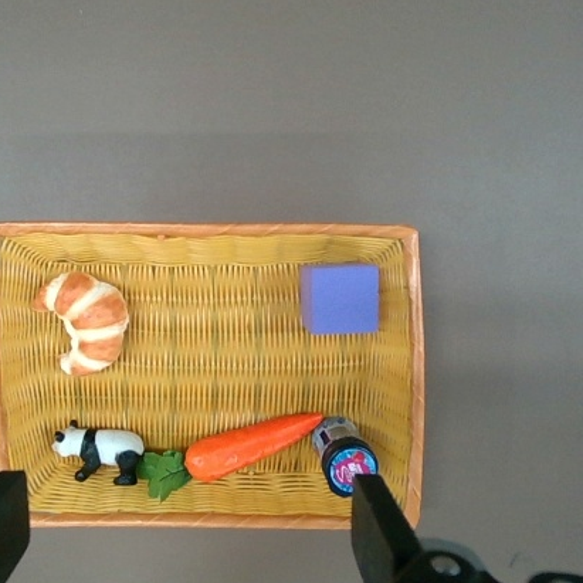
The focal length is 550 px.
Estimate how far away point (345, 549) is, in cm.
58.2
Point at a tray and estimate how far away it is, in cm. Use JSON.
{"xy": [206, 349], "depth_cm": 56.0}
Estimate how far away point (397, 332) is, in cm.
51.7
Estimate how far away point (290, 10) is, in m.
0.54
